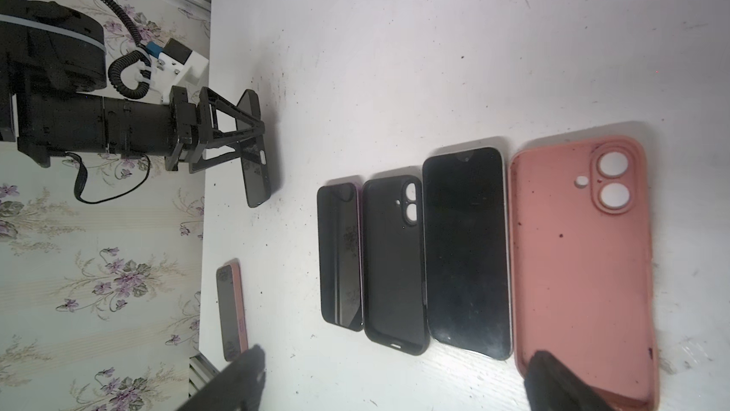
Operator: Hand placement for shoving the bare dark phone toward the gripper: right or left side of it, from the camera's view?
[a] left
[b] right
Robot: a
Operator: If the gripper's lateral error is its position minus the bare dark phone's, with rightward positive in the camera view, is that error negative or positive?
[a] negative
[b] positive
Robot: b
